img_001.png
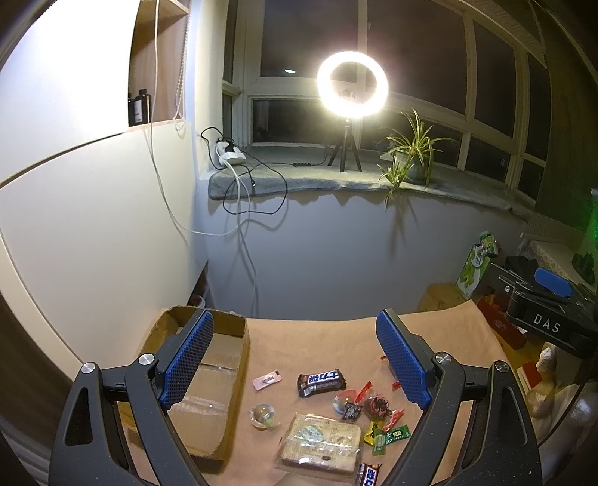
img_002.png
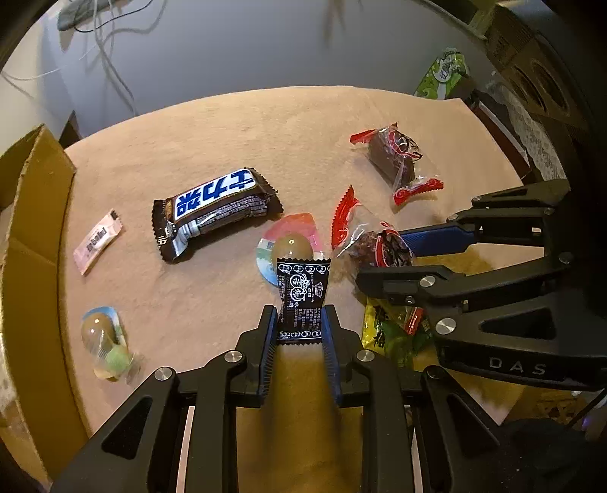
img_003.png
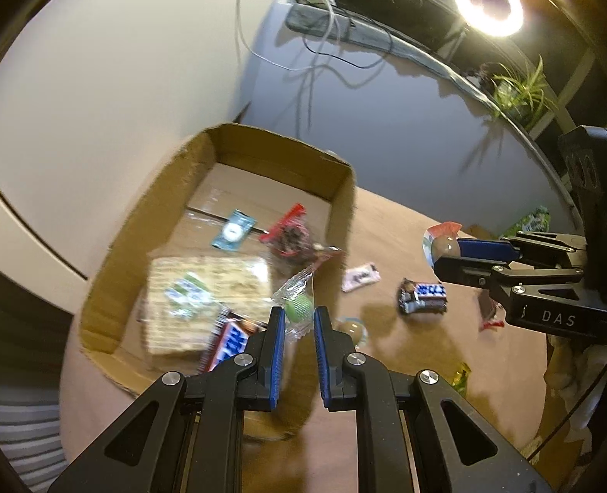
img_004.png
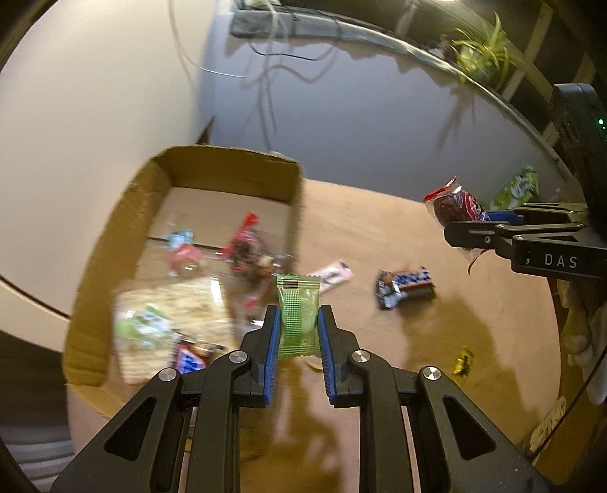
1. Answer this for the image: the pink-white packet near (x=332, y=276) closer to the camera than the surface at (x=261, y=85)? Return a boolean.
True
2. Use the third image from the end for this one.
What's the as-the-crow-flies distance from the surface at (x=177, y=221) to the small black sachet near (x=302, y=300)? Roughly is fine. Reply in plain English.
From the surface at (x=177, y=221) to the small black sachet near (x=302, y=300) it is 3 in.
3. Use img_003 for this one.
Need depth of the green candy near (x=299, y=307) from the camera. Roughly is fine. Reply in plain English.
Along the camera's viewing axis, the green candy near (x=299, y=307) is 5 in out.
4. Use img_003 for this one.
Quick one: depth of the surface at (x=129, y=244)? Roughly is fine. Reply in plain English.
Seen from the camera, the surface at (x=129, y=244) lies at a depth of 6 in.
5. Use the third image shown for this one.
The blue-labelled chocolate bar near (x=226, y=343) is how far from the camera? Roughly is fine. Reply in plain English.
The z-distance from the camera to the blue-labelled chocolate bar near (x=226, y=343) is 5 in.
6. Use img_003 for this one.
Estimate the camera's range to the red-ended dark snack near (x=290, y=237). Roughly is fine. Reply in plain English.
The image puts the red-ended dark snack near (x=290, y=237) at a depth of 8 in.
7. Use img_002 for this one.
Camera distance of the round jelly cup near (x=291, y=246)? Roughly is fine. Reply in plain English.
The estimated depth of the round jelly cup near (x=291, y=246) from the camera is 5 in.
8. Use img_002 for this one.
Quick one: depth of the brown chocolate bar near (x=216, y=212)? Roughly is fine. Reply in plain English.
The depth of the brown chocolate bar near (x=216, y=212) is 5 in.
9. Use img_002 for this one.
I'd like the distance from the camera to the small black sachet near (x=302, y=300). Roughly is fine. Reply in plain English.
The small black sachet near (x=302, y=300) has a depth from the camera of 5 in.
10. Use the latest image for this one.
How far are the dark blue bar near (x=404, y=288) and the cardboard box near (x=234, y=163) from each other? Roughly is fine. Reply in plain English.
distance from the dark blue bar near (x=404, y=288) to the cardboard box near (x=234, y=163) is roughly 9 in
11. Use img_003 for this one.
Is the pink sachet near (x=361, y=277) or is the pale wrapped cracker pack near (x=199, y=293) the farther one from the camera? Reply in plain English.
Comparing how far the pink sachet near (x=361, y=277) and the pale wrapped cracker pack near (x=199, y=293) are from the camera, the farther is the pink sachet.
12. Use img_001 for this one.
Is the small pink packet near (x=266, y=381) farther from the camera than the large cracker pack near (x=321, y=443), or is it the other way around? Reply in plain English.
Comparing how far the small pink packet near (x=266, y=381) and the large cracker pack near (x=321, y=443) are from the camera, the farther is the small pink packet.
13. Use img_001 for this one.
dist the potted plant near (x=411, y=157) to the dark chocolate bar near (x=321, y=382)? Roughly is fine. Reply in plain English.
Between the potted plant near (x=411, y=157) and the dark chocolate bar near (x=321, y=382), the distance is 28 in.
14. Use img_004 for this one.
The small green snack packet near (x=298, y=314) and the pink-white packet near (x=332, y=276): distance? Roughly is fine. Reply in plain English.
The 3D distance between the small green snack packet near (x=298, y=314) and the pink-white packet near (x=332, y=276) comes to 5 in.
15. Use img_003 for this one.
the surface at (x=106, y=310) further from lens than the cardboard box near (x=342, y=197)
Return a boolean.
False
